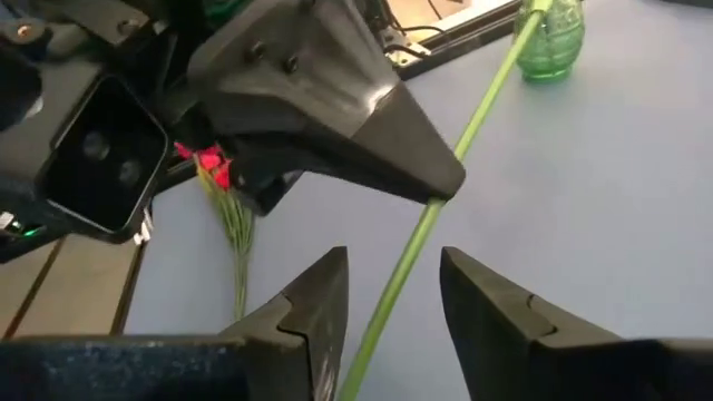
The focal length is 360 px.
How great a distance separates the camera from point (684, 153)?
285 mm

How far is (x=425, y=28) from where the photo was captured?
609 millimetres

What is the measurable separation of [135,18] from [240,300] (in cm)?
26.0

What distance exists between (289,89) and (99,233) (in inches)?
3.09

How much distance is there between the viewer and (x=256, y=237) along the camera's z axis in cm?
37.7

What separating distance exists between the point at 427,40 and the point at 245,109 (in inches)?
21.13

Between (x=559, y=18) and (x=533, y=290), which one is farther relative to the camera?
(x=559, y=18)

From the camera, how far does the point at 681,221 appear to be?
245 millimetres

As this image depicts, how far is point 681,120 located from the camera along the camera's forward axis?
1.019ft

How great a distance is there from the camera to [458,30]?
55.7 cm

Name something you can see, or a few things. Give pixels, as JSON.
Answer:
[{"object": "long green flower stem", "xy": [489, 96]}]

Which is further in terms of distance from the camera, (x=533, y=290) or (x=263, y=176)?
(x=533, y=290)

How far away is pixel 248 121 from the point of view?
0.107m

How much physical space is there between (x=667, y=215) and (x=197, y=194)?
496 millimetres

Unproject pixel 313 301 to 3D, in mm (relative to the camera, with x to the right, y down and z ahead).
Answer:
(-10, 20, 70)

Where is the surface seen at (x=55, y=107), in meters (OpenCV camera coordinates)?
(-0.085, -0.026, 0.097)

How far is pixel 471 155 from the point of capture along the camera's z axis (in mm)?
365

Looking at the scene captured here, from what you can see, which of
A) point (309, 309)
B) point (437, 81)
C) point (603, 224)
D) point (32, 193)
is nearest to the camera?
point (309, 309)
